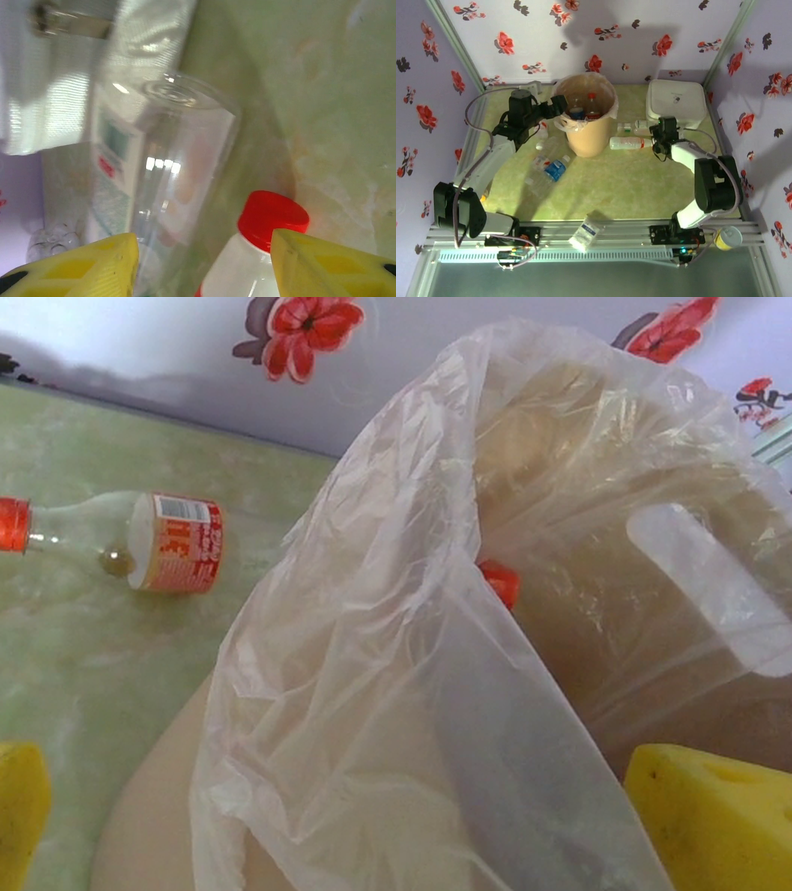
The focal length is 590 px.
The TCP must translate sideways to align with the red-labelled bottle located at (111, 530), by 14.2 centimetres left.
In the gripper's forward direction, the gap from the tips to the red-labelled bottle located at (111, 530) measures 25.8 centimetres.
